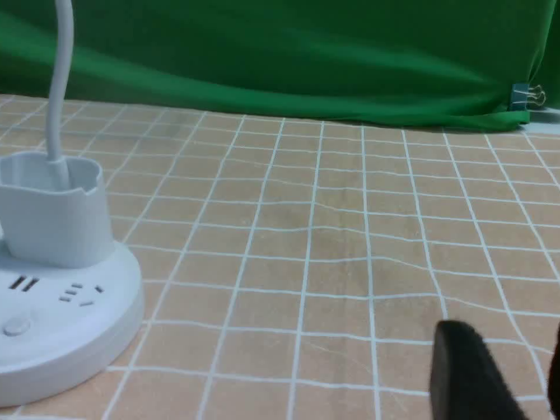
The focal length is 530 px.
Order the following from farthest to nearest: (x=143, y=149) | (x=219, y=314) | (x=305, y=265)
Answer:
(x=143, y=149), (x=305, y=265), (x=219, y=314)

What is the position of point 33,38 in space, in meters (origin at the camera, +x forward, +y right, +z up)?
(0.641, -0.283, 0.197)

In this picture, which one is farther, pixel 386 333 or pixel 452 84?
pixel 452 84

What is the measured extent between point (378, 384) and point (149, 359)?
138mm

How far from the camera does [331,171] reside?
1.745 ft

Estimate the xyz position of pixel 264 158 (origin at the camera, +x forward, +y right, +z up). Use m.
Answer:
(0.552, -0.016, 0.053)

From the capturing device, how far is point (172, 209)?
18.41 inches

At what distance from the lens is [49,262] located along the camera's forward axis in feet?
1.145

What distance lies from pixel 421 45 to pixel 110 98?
0.376m

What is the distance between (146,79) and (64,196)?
1.203 ft

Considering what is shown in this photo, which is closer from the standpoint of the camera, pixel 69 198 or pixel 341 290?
pixel 69 198

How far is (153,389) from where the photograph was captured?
0.305 m

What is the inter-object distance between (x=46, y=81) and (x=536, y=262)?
1.876 feet

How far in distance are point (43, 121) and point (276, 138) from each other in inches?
10.06

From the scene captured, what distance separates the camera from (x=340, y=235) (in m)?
0.438

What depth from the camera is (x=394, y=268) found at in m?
0.402

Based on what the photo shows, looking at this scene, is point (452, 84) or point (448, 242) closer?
point (448, 242)

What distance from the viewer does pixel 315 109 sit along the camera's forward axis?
64.5 cm

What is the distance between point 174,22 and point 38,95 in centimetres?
19.1

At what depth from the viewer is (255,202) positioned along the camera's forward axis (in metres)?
0.479

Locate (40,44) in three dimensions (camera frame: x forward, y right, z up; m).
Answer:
(0.641, -0.275, 0.191)

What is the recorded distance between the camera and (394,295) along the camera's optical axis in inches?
14.78

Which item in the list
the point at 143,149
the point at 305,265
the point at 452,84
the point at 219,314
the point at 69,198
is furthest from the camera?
the point at 452,84
